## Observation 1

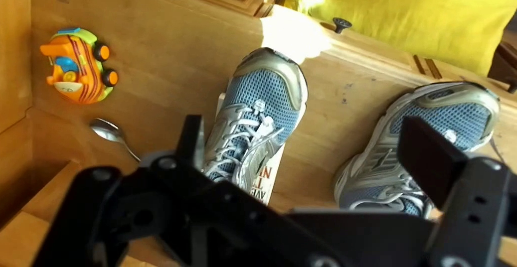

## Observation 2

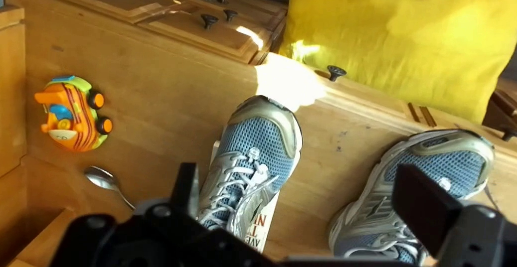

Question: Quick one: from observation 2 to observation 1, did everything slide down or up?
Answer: Up.

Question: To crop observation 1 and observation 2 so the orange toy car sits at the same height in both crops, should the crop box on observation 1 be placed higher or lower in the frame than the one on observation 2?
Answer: Higher.

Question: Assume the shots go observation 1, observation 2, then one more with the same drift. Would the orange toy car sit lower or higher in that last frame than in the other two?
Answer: Lower.

